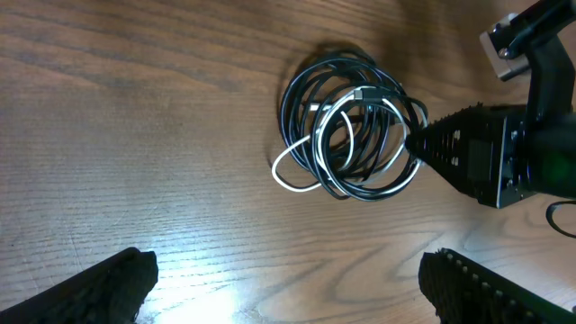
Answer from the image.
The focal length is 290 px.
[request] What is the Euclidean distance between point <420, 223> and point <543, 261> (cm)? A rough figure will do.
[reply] About 38 centimeters, straight-line.
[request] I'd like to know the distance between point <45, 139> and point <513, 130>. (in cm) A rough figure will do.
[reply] It's about 32 centimeters.
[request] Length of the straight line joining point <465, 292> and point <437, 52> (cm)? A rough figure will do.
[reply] Roughly 35 centimeters in a straight line.
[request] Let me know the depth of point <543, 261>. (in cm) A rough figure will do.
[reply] Approximately 56 centimeters.
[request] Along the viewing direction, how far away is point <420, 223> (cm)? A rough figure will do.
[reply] It's 39 centimeters away.
